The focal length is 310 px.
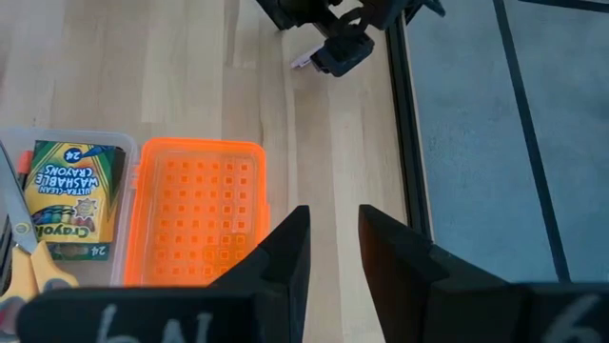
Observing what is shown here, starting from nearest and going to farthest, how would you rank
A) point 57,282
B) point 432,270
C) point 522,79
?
point 432,270
point 57,282
point 522,79

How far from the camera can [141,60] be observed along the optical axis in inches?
14.99

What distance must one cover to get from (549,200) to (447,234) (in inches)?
24.17

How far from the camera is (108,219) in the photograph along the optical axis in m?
0.301

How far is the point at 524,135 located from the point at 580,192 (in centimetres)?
40.1

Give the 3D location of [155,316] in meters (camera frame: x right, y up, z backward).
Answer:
(-0.017, -0.016, -0.035)

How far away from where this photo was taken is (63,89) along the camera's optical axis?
0.354 metres

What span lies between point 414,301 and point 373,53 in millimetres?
450

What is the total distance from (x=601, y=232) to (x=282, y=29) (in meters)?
1.923

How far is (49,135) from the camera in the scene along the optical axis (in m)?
0.329

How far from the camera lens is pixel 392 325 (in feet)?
0.250

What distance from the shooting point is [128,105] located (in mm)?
366

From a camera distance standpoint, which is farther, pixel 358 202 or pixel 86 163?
pixel 358 202

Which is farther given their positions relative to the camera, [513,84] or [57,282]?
[513,84]

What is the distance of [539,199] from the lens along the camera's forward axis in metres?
1.475

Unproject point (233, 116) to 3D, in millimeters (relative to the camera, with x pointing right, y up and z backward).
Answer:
(-86, 70, -390)

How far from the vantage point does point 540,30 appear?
68.97 inches

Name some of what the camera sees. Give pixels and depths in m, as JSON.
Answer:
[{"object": "green-yellow crayon box", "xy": [71, 201], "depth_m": 0.292}]
